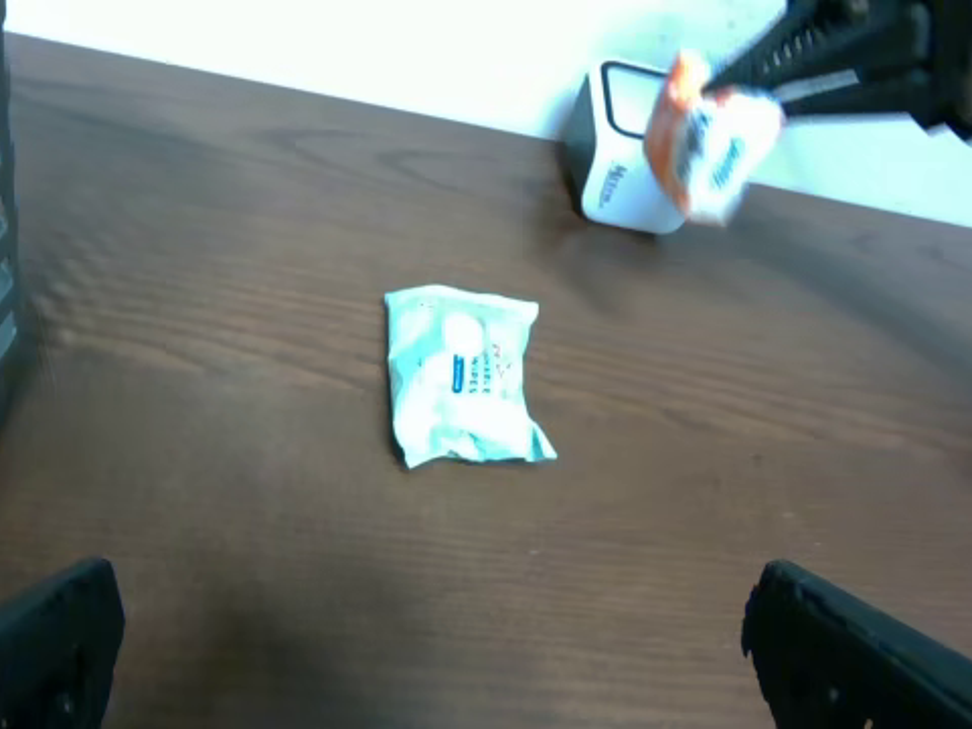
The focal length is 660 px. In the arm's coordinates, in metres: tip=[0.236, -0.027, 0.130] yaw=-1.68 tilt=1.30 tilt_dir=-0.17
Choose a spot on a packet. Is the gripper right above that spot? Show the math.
Packet: at (458, 331)
Going straight down, the gripper lands: below the picture
Offset right in the picture ≈ 0.039 m
Offset up in the picture ≈ 0.199 m
Picture right, in the arm's axes = (cos(yaw), sin(yaw)) = (cos(-1.68), sin(-1.68)) = (-0.109, -0.994)
Picture up, in the arm's axes = (-sin(yaw), cos(yaw)) = (0.994, -0.109)
Move = offset right * picture right + offset up * picture up = 0.039 * (-0.109, -0.994) + 0.199 * (0.994, -0.109) = (0.194, -0.060) m
Goal = tip + move = (0.236, -0.027) + (0.194, -0.060) = (0.430, -0.087) m
Distance to move = sqrt(0.194^2 + (-0.060)^2) = 0.203 m
Lined up (within 0.02 m)? 0.203 >= 0.02, so no
